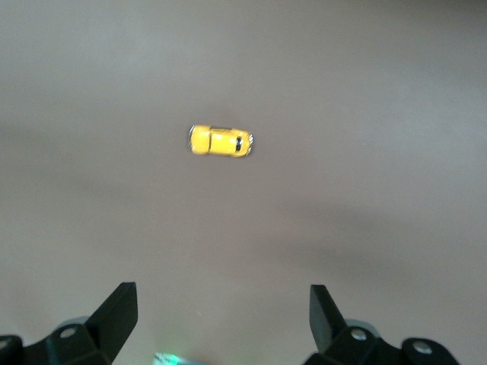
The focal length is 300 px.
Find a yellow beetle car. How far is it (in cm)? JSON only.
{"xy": [221, 141], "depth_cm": 50.7}
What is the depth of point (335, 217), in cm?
56.7
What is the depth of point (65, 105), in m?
0.54
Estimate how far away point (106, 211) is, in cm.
57.6
